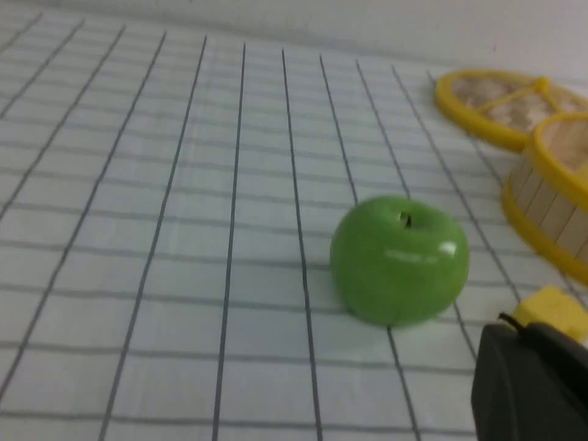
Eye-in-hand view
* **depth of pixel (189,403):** 26.3 cm
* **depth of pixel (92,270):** 32.7 cm
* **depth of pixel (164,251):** 35.1 cm
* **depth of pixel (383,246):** 29.1 cm
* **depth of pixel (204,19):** 72.6 cm
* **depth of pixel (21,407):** 24.8 cm
